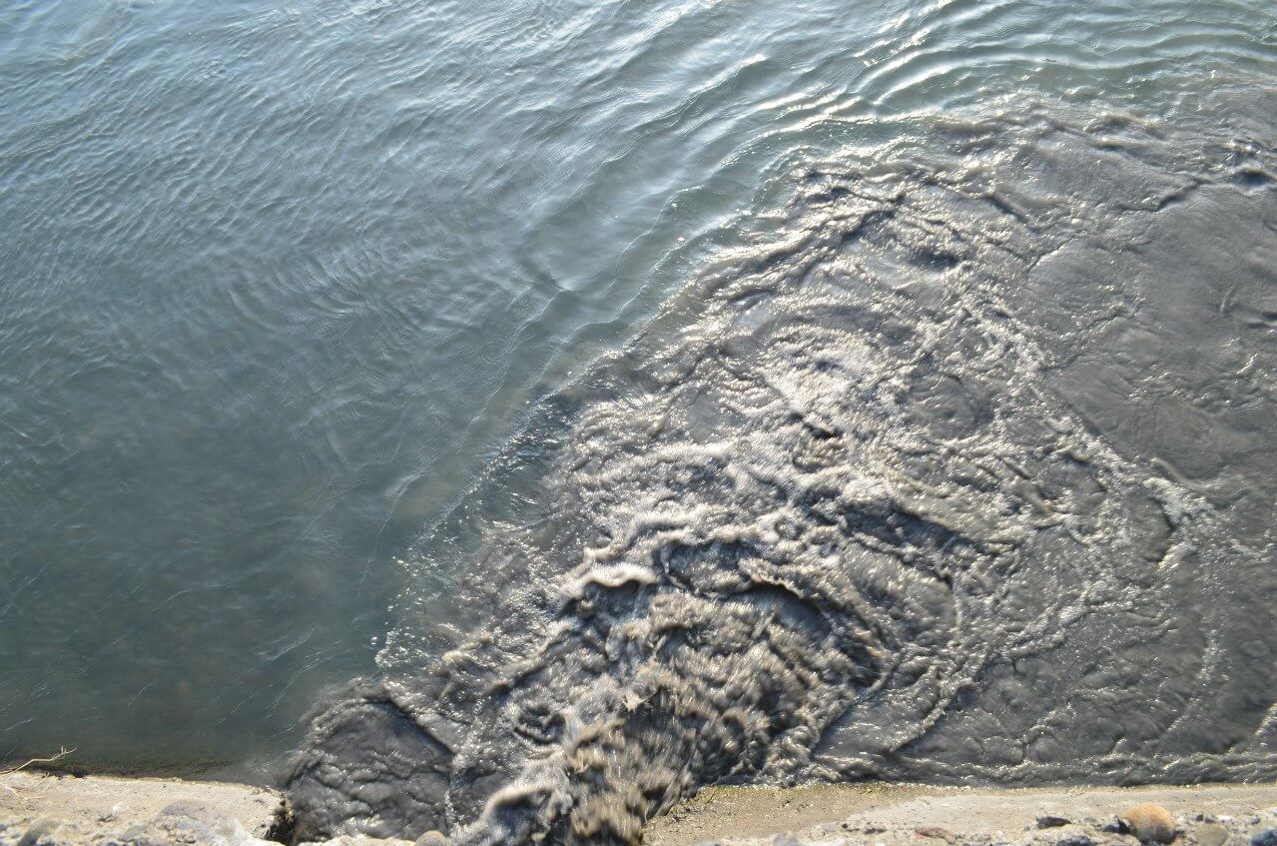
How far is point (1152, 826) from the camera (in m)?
3.418
